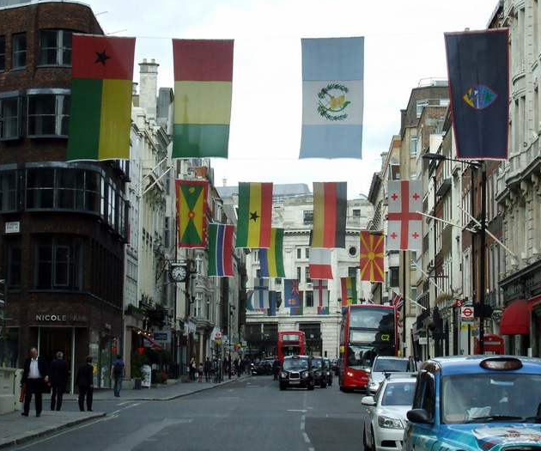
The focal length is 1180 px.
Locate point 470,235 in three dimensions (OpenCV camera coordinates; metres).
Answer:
(10.40, 0.54, 61.24)

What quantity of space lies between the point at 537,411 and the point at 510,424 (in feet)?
1.62

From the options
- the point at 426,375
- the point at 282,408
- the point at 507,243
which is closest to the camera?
the point at 426,375

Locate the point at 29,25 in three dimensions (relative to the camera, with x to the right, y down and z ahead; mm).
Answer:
(-10562, -8774, 51577)

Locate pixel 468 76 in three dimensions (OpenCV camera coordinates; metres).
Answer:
(4.84, -3.63, 28.73)

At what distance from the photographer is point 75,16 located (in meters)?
51.6

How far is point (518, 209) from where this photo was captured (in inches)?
1771

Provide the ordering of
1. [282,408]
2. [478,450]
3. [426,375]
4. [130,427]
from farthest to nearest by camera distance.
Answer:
1. [282,408]
2. [130,427]
3. [426,375]
4. [478,450]

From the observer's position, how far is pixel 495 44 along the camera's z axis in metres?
28.3

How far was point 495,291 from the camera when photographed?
5240cm

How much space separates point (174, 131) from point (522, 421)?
18.9m

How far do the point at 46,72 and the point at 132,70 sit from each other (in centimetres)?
2368

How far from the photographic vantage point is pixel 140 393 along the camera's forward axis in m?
53.6

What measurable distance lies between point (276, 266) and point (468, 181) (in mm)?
13352

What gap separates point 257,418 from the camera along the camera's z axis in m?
32.1

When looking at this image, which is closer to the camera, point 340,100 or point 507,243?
point 340,100

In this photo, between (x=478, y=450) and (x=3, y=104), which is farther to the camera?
(x=3, y=104)

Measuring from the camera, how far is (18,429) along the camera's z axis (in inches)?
1003

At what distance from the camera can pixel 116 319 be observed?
2452 inches

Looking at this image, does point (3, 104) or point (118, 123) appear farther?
point (3, 104)

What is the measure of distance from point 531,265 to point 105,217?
21943 mm

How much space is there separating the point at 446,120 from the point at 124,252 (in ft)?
72.8

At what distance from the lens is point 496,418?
11.5 metres
